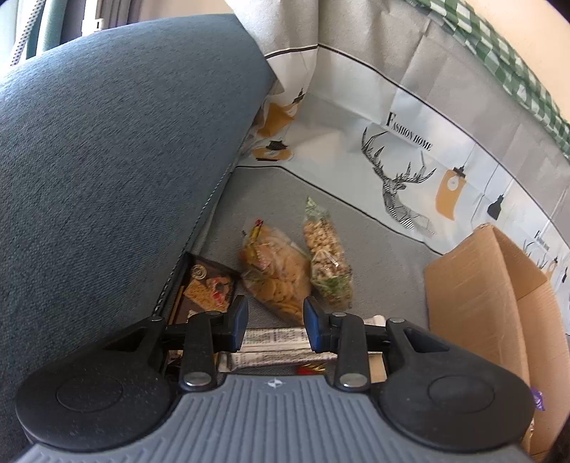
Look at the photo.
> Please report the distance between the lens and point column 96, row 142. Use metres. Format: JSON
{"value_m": 0.087}
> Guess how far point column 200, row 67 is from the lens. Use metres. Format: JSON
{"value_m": 0.166}
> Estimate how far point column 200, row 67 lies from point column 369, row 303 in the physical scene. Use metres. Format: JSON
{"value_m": 0.292}
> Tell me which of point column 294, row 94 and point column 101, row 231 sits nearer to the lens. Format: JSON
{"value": "point column 101, row 231"}
